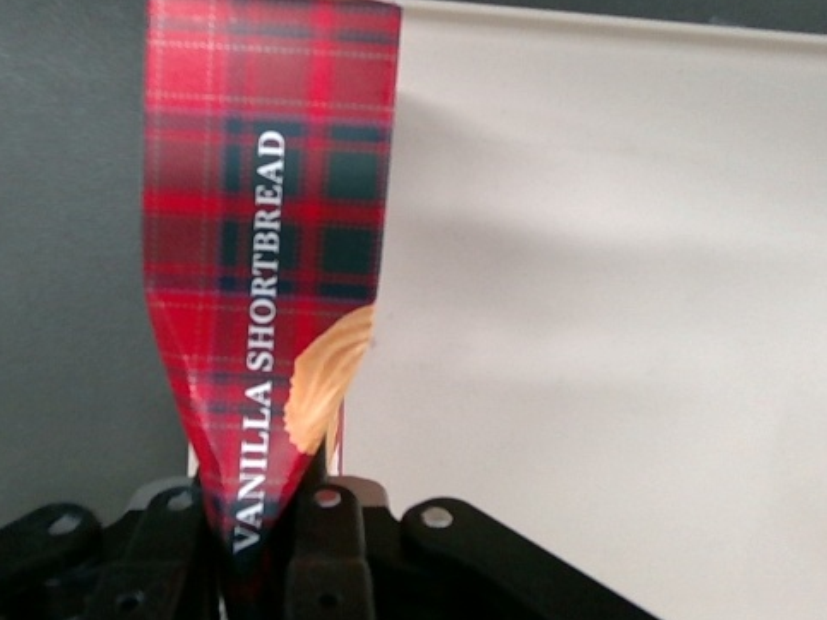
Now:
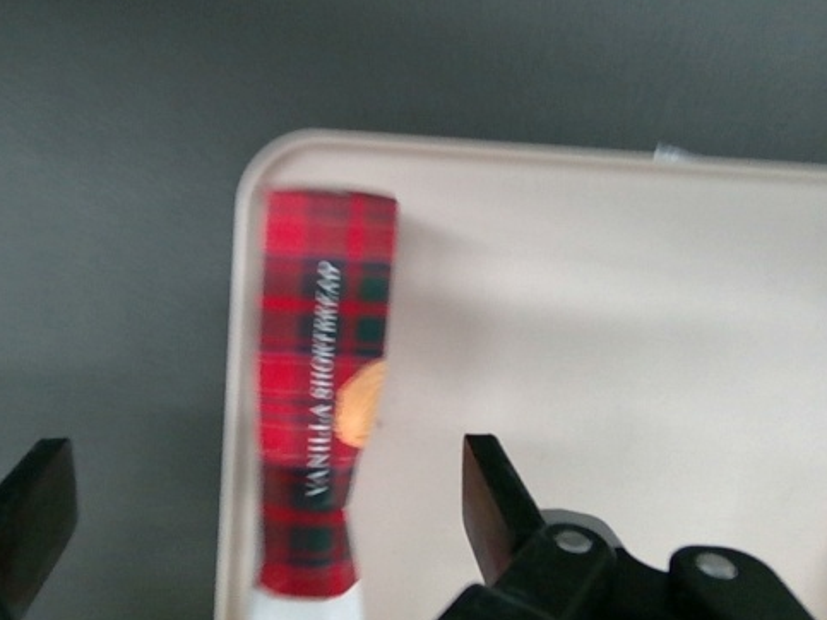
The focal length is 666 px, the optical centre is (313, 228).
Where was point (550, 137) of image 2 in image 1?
[584, 0]
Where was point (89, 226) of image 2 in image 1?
[21, 104]
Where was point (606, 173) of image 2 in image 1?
[650, 46]
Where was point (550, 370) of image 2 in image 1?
[571, 280]
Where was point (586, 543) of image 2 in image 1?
on the gripper
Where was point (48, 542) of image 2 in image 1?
on the gripper
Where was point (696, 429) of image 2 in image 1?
[733, 347]
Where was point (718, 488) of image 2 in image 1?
[753, 414]
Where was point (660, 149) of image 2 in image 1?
[715, 17]
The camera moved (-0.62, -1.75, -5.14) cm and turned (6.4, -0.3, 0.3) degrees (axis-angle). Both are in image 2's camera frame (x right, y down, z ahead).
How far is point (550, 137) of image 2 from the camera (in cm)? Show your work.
Match in image 1: (584, 0)
Lens distortion: small
With the camera's turn undone = (584, 0) rotated by (-6.4, 0.3, -0.3) degrees = (579, 79)
Disparity in y = 79 − 137 = -58 px
Pixels from centre = 79 − 228 = -149 px
Depth = (focal length × move down − pixels from centre × move ahead) / disparity = (666 × (-1.75) − (-149) × (-5.14)) / (-58) = (-1165.5 − 765.86) / (-58) = -1931.36 / (-58) = 33.3 cm
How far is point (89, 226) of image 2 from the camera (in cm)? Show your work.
Match in image 1: (21, 104)
Lens distortion: small
With the camera's turn undone = (21, 104) rotated by (-6.4, 0.3, -0.3) degrees = (29, 181)
Disparity in x = 29 − 89 = -60 px
Pixels from centre = 29 − 313 = -284 px
Depth = (focal length × move right − pixels from centre × move ahead) / disparity = (666 × (-0.62) − (-284) × (-5.14)) / (-60) = (-412.92 − 1459.76) / (-60) = -1872.68 / (-60) = 31.2 cm
